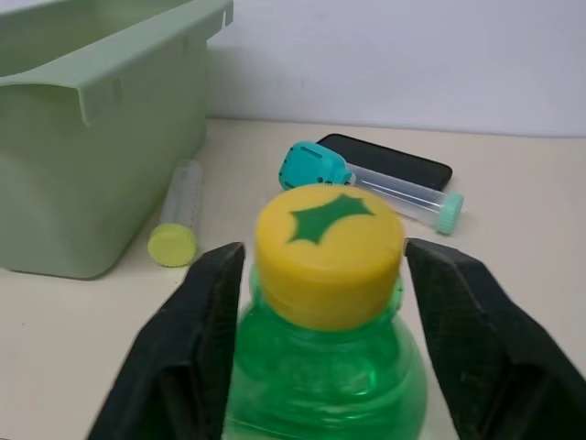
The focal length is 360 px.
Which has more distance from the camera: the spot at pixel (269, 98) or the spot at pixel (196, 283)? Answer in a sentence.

Depth comparison of the spot at pixel (196, 283) and the spot at pixel (269, 98): the farther is the spot at pixel (269, 98).

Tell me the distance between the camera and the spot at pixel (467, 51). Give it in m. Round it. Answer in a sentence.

The estimated depth of the spot at pixel (467, 51) from the camera is 0.41 m.

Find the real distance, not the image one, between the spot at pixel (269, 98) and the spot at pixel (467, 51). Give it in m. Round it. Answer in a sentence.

The 3D distance between the spot at pixel (269, 98) and the spot at pixel (467, 51) comes to 0.24 m.

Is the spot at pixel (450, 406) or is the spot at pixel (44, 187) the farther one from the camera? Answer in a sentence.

Between the spot at pixel (44, 187) and the spot at pixel (450, 406), the one that lies farther from the camera is the spot at pixel (44, 187).

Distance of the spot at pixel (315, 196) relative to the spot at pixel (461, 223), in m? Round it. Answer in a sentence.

The distance of the spot at pixel (461, 223) from the spot at pixel (315, 196) is about 0.26 m.

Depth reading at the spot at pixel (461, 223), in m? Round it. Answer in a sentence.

The scene depth at the spot at pixel (461, 223) is 0.30 m.

